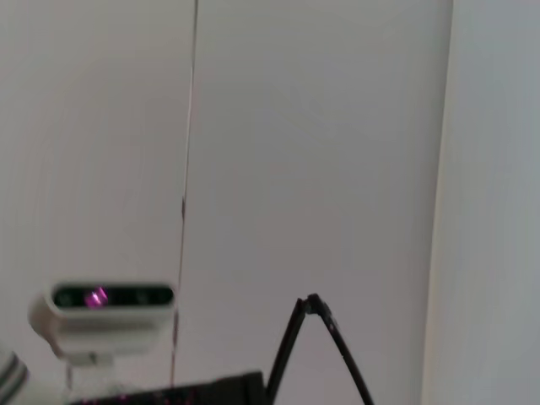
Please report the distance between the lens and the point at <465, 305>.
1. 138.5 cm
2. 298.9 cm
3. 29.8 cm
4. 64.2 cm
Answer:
4. 64.2 cm
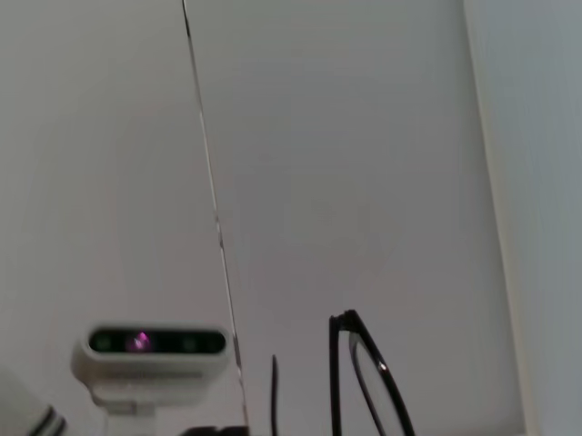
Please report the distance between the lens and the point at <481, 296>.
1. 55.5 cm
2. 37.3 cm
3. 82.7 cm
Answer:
3. 82.7 cm
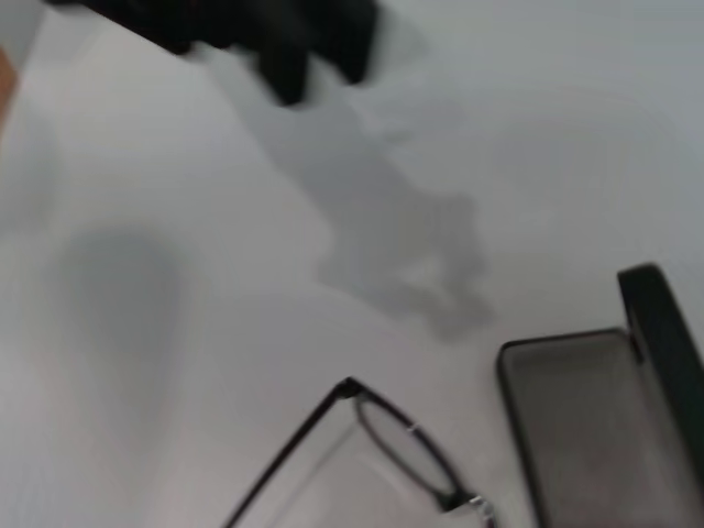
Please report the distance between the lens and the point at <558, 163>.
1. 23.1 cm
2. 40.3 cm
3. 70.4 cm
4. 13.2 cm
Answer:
2. 40.3 cm
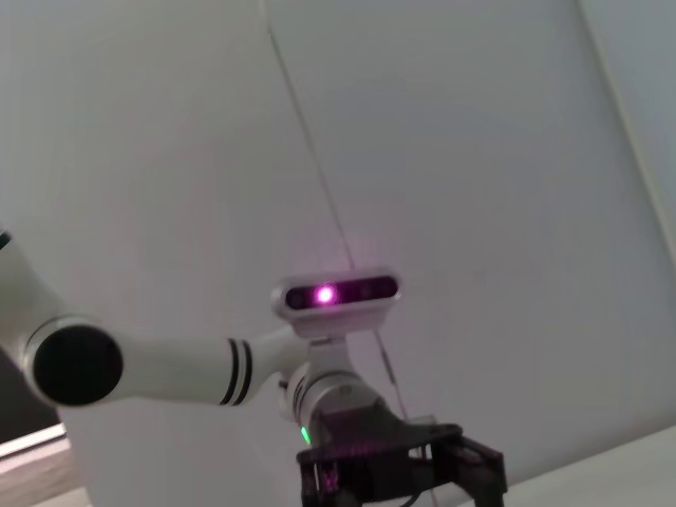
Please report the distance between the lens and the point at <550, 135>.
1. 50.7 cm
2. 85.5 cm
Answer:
2. 85.5 cm
